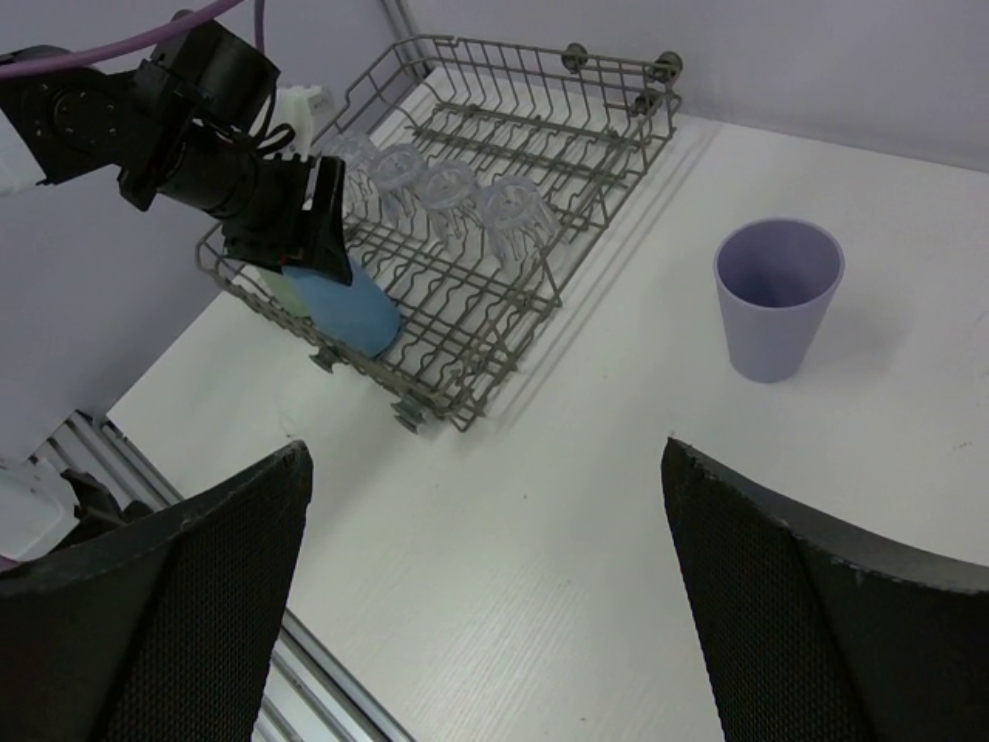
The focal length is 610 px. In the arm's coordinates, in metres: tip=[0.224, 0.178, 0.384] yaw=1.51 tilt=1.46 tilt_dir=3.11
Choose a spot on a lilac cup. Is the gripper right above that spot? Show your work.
Lilac cup: at (781, 266)
Going straight down, the gripper lands at: (639, 664)
Gap right in the image ≈ 0.161 m
Gap up in the image ≈ 0.272 m
Image right, in the arm's axes = (cos(yaw), sin(yaw)) = (cos(1.51), sin(1.51)) = (0.061, 0.998)
Image up, in the arm's axes = (-sin(yaw), cos(yaw)) = (-0.998, 0.061)
Move = gap right × image right + gap up × image up = 0.161 × (0.061, 0.998) + 0.272 × (-0.998, 0.061) = (-0.262, 0.177) m
New position = tip + move = (0.224, 0.178) + (-0.262, 0.177) = (-0.038, 0.355) m
Distance to move = √((-0.262)² + 0.177²) = 0.316 m
Lined up (within 0.02 m)? 0.316 ≥ 0.02, so no
